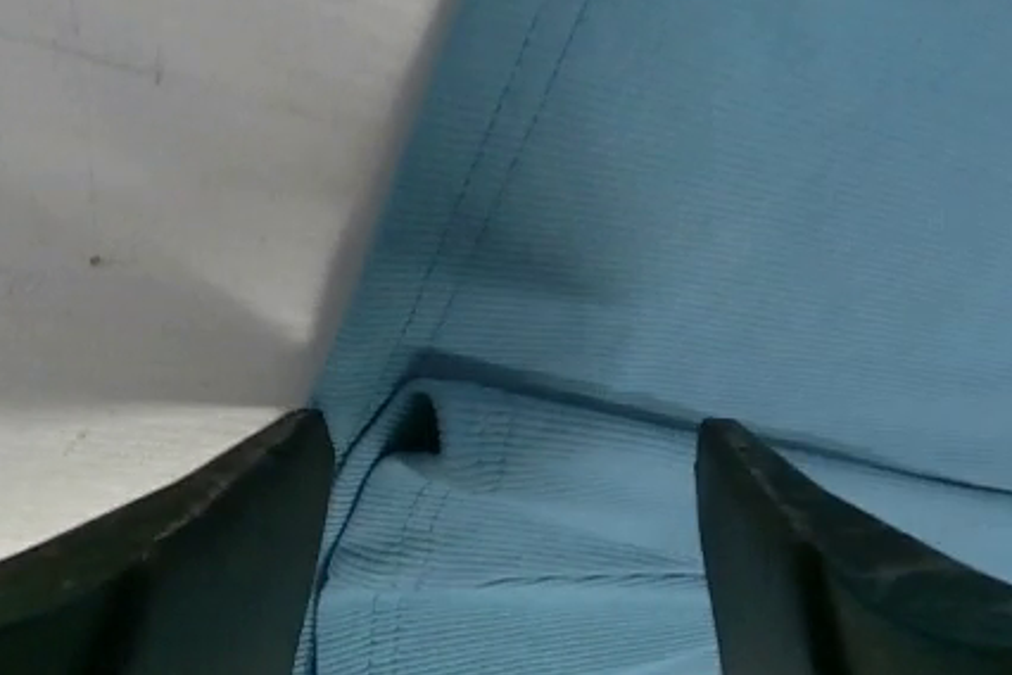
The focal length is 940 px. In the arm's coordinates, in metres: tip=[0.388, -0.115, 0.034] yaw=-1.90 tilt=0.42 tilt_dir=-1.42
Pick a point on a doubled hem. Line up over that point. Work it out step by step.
Doubled hem: at (490, 562)
Going straight down, the gripper lands at: (478, 374)
Offset right in the image ≈ -0.001 m
Offset up in the image ≈ -0.049 m
Image right, in the arm's axes = (cos(yaw), sin(yaw)) = (cos(-1.90), sin(-1.90)) = (-0.323, -0.946)
Image up, in the arm's axes = (-sin(yaw), cos(yaw)) = (0.946, -0.323)
Move = offset right * image right + offset up * image up = -0.001 * (-0.323, -0.946) + (-0.049) * (0.946, -0.323) = (-0.046, 0.017) m
New position = tip + move = (0.388, -0.115) + (-0.046, 0.017) = (0.342, -0.098) m
Distance to move = sqrt((-0.046)^2 + 0.017^2) = 0.049 m
Already lined up (within 0.02 m)? 0.049 >= 0.02, so no
